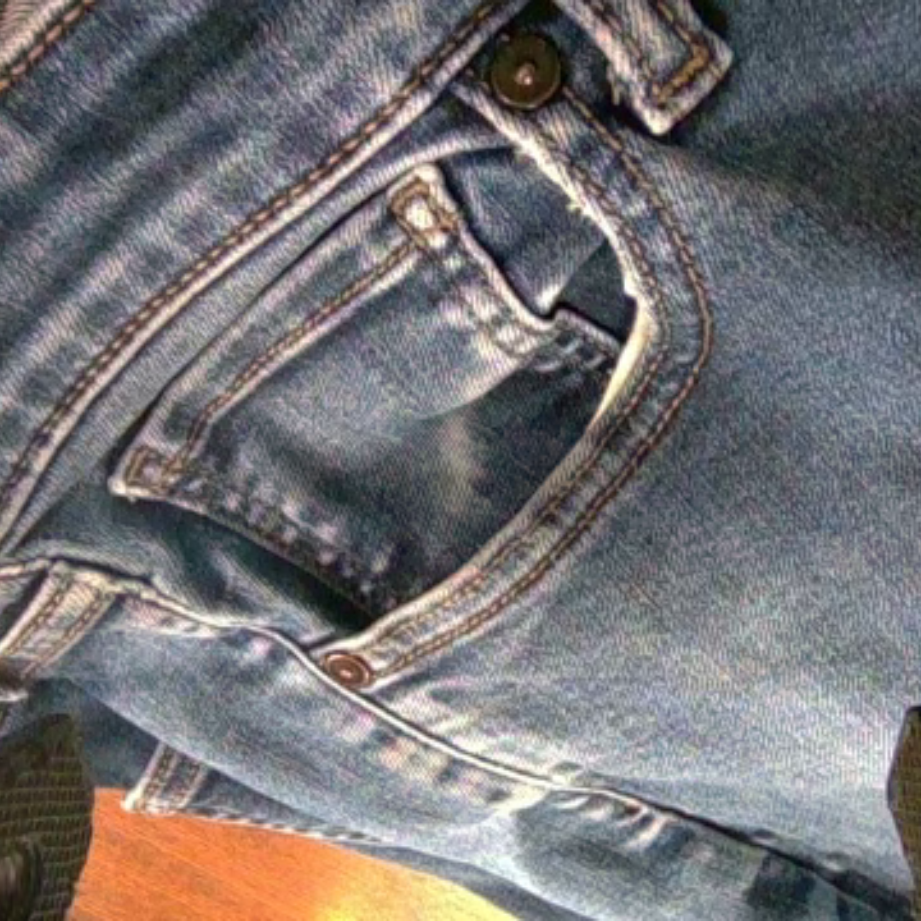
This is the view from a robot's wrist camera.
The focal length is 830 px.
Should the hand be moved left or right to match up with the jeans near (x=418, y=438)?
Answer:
Left
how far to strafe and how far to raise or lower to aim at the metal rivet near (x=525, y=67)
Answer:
0.6 cm right, then 7.1 cm up
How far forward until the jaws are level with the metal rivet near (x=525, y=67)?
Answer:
9.2 cm
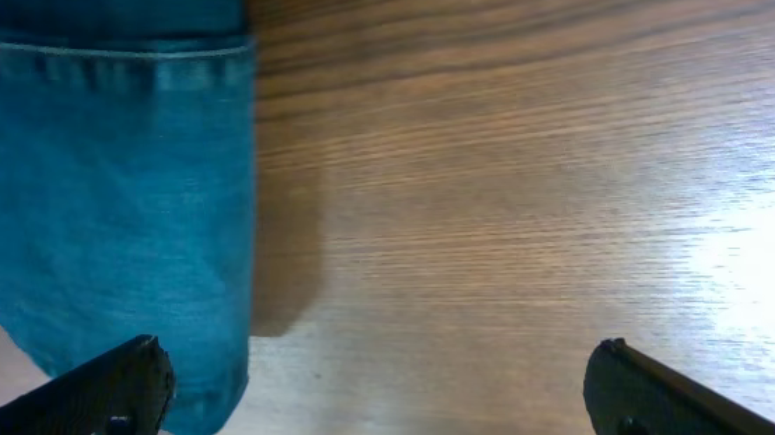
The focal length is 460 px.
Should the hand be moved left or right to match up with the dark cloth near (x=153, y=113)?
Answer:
Left
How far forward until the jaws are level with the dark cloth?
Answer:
8.2 cm
